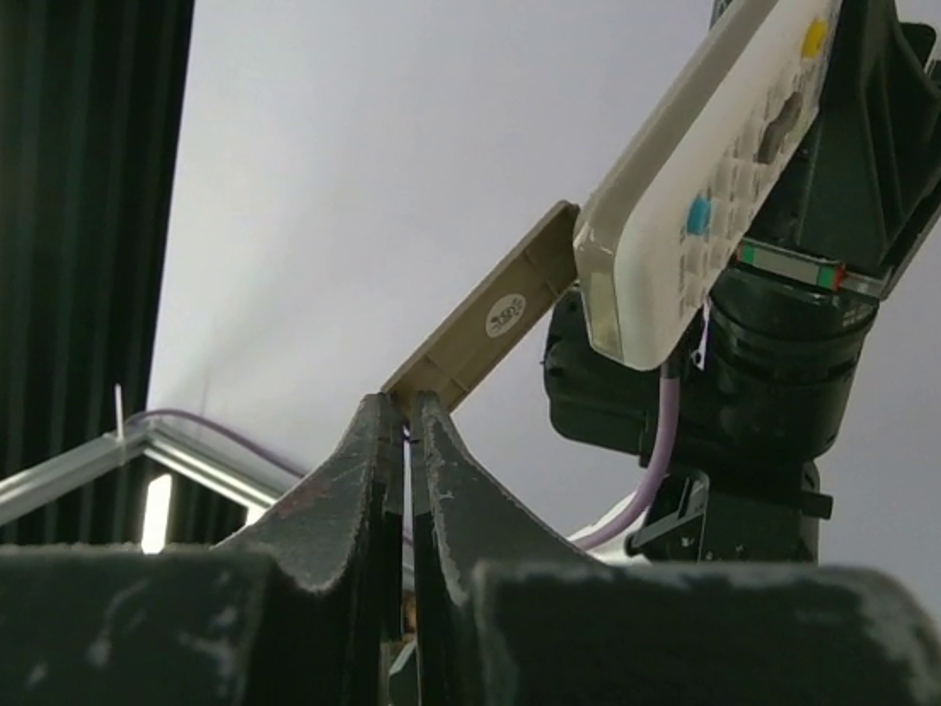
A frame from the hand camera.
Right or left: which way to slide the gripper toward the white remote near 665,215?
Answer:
Right.
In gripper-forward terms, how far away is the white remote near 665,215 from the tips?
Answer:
0.014 m.
